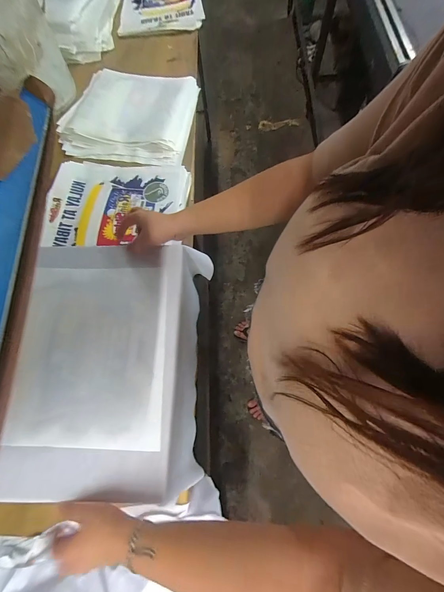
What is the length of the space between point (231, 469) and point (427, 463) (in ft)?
4.151

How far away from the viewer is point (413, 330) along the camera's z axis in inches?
6.41

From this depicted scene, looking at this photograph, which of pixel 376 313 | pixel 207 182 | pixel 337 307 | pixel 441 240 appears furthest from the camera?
pixel 207 182

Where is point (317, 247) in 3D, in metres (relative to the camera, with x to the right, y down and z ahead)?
(0.078, -0.040, 0.212)

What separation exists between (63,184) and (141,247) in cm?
44.8

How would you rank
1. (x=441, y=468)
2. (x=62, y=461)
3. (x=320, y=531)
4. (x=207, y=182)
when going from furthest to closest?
(x=207, y=182) → (x=62, y=461) → (x=320, y=531) → (x=441, y=468)

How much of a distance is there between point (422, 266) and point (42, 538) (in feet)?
2.449

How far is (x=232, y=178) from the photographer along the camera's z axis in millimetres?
1768

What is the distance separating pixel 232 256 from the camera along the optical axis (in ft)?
4.858

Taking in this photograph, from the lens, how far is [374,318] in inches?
7.18

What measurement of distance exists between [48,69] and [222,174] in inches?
42.43

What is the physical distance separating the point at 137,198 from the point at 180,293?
0.393m

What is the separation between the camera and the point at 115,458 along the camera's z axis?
1.292 ft

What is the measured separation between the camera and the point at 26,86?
0.225 meters

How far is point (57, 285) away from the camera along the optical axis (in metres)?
0.483

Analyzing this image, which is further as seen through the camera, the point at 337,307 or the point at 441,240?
the point at 337,307

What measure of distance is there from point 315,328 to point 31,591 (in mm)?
646

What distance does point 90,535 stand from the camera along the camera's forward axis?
1.079ft

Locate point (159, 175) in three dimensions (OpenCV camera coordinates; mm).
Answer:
(-182, -351, 756)

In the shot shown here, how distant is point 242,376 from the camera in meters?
1.321

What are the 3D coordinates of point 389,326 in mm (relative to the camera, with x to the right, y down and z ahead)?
(112, 20, 174)

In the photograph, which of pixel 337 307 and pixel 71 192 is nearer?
pixel 337 307

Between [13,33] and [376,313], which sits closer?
[376,313]
